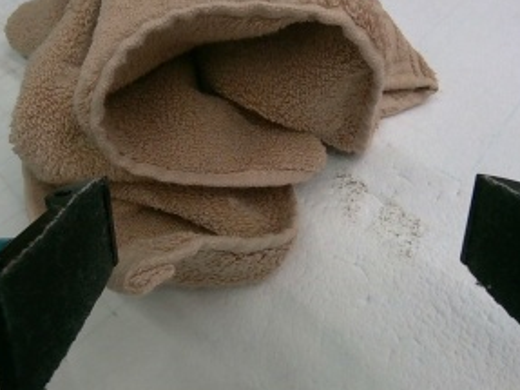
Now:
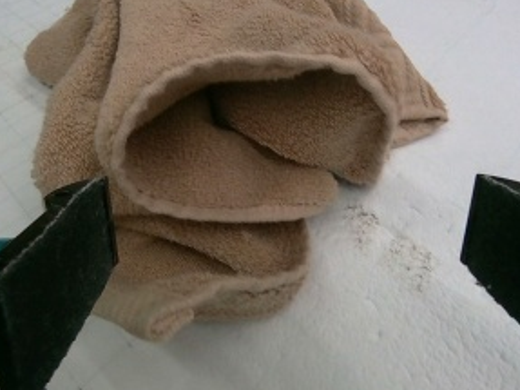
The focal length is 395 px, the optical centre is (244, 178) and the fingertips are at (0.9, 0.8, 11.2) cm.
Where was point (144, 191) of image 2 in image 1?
[125, 153]
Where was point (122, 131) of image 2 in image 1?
[100, 86]
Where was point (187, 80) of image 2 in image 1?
[168, 35]
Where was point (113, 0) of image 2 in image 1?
out of view
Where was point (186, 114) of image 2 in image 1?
[169, 79]
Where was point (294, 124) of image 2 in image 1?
[280, 84]
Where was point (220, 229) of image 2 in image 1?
[205, 195]
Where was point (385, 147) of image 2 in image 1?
[373, 109]
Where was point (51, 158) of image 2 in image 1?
[29, 122]
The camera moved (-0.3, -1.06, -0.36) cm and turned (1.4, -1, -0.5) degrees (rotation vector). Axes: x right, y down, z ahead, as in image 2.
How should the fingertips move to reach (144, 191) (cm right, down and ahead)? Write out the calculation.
Match in image 1: (125, 153)
Lens distortion: small
With the camera's turn undone = (125, 153) rotated by (-1.4, 1, 0.5) degrees = (133, 162)
Parallax in y = 162 - 191 = -29 px
Pixels from centre = 162 - 178 = -16 px
Depth = (focal length * move down - pixels from centre * move ahead) / parallax = (395 * (-1.06) - (-16) * (-0.36)) / (-29) = (-418.7 - 5.76) / (-29) = -424.46 / (-29) = 14.6 cm
Right of the camera = (x - centre x) * depth / focal length = (144 - 244) * 14.6 / 395 = -3.7 cm
Down from the camera = (y - centre y) * depth / focal length = (191 - 178) * 14.6 / 395 = 0.5 cm
Offset = (right, down, depth) - fingertips = (-3.7, 0.5, 14.6) - (0.9, 0.8, 11.2) = (-4.6, -0.3, 3.4) cm
If I closed now, would that point be between the fingertips? no
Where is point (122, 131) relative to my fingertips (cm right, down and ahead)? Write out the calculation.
Match in image 1: (100, 86)
Lens distortion: small
With the camera's turn undone = (100, 86) rotated by (-1.4, 1, 0.5) degrees = (109, 95)
Parallax in y = 95 - 131 = -36 px
Pixels from centre = 95 - 178 = -83 px
Depth = (focal length * move down - pixels from centre * move ahead) / parallax = (395 * (-1.06) - (-83) * (-0.36)) / (-36) = (-418.7 - 29.88) / (-36) = -448.58 / (-36) = 12.5 cm
Right of the camera = (x - centre x) * depth / focal length = (122 - 244) * 12.5 / 395 = -3.9 cm
Down from the camera = (y - centre y) * depth / focal length = (131 - 178) * 12.5 / 395 = -1.5 cm
Offset = (right, down, depth) - fingertips = (-3.9, -1.5, 12.5) - (0.9, 0.8, 11.2) = (-4.8, -2.3, 1.3) cm
If I closed now, would that point be between the fingertips? no
